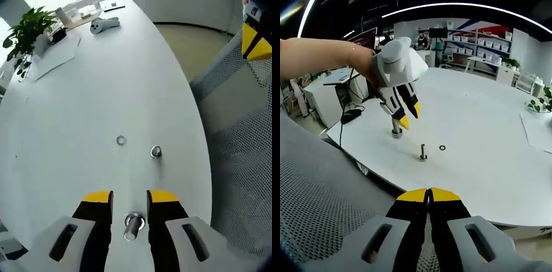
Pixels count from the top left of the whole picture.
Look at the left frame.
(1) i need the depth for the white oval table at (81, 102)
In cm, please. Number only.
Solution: 26.7
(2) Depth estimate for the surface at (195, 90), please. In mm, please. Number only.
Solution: 249
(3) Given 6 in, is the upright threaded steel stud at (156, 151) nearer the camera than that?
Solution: nope
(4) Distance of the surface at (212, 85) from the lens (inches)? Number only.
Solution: 8.0
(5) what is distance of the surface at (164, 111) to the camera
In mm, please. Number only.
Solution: 228
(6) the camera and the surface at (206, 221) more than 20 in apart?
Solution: nope
